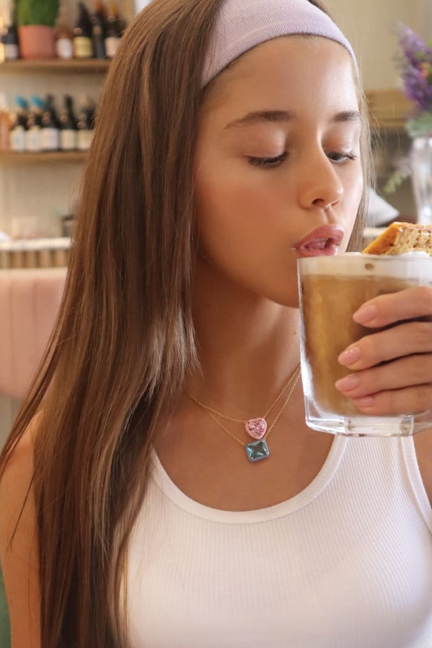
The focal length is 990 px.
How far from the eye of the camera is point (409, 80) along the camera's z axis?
141 inches

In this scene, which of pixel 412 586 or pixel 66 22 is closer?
pixel 412 586

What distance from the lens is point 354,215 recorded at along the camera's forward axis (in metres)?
1.08

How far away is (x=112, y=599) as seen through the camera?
1022 mm

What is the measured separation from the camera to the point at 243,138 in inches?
39.8

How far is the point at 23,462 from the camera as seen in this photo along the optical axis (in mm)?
1149

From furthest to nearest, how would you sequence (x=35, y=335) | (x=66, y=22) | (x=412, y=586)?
(x=66, y=22) → (x=35, y=335) → (x=412, y=586)

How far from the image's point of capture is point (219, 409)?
45.8 inches

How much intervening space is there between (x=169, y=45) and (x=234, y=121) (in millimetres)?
128

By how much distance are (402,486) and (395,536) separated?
0.06 metres

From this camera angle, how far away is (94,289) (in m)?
1.16

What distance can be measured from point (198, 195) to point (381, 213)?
296cm

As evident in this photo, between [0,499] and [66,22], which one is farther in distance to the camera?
[66,22]

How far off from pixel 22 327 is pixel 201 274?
6.29ft

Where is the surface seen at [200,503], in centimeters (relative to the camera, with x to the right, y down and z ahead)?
(-2, 19, 105)

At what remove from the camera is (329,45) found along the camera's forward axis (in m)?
1.09

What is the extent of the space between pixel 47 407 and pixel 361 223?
1.48ft

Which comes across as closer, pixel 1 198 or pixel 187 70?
pixel 187 70

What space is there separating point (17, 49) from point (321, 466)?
191 inches

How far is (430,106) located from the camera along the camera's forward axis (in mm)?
3579

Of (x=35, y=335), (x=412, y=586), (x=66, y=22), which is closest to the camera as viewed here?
(x=412, y=586)

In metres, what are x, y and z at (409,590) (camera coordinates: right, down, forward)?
(0.20, 0.27, 0.99)

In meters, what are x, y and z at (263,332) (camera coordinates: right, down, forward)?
(0.06, 0.01, 1.16)
